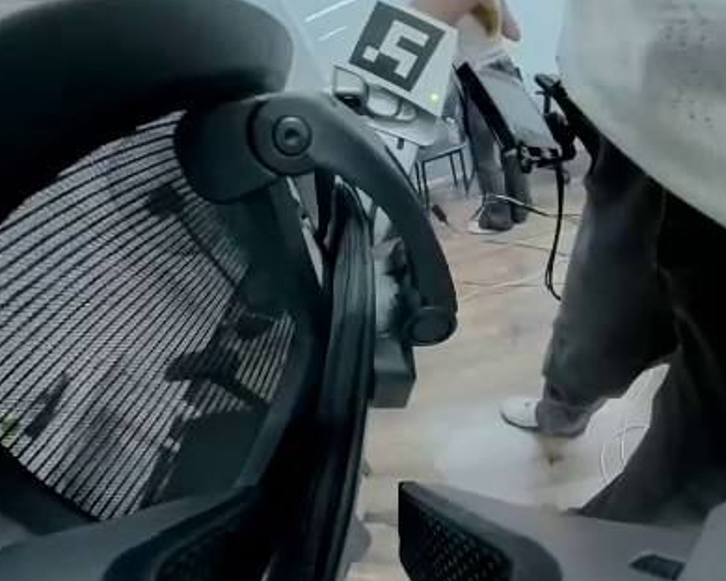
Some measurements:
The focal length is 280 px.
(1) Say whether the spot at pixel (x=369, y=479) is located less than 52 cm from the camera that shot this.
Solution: Nope.
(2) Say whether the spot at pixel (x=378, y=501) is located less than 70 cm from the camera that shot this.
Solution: Nope.
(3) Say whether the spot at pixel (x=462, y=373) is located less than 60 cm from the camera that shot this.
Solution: Nope.
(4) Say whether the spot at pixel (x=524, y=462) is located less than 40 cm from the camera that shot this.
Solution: Nope.
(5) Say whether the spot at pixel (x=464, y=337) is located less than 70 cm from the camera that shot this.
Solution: Nope.
